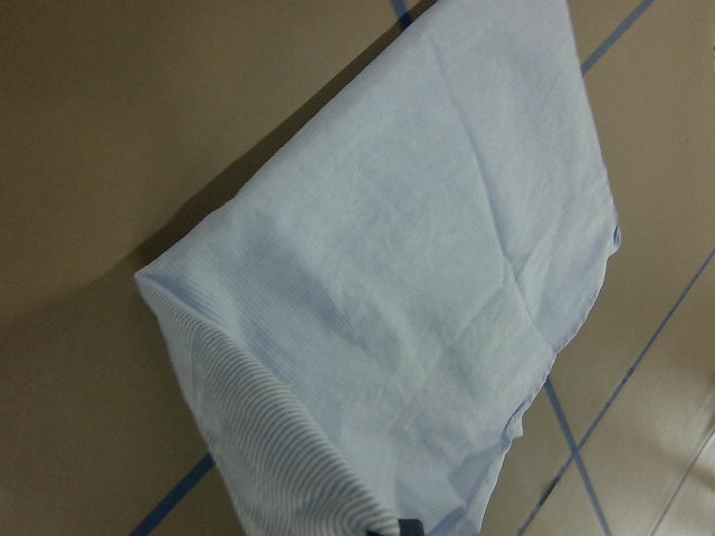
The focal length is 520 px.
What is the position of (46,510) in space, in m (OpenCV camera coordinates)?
(-0.152, 0.117, 0.253)

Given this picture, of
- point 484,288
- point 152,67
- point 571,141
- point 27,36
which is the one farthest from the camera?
point 571,141

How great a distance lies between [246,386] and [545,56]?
13.55 inches

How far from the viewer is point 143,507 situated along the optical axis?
28.3 centimetres

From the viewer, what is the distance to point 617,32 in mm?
451

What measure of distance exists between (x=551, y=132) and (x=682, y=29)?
0.238m

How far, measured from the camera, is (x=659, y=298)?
25.77 inches

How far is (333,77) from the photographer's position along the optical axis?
0.958ft

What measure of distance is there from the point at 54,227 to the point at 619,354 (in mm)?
608

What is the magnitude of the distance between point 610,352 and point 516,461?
18.3 cm

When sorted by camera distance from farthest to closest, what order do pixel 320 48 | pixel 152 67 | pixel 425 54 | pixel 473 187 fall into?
1. pixel 473 187
2. pixel 425 54
3. pixel 320 48
4. pixel 152 67

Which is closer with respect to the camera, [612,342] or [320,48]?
[320,48]

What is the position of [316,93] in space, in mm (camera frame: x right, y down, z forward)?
(-23, -99, 288)

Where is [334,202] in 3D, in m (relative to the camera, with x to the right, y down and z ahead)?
(-0.014, -0.040, 0.305)

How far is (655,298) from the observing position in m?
0.647

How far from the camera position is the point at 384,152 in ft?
1.056

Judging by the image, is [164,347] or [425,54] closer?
[164,347]

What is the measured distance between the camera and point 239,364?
20.5 centimetres

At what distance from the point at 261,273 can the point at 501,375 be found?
0.258 m

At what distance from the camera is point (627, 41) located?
1.524 ft

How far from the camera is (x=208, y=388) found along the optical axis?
0.686ft

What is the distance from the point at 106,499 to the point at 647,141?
1.859 ft
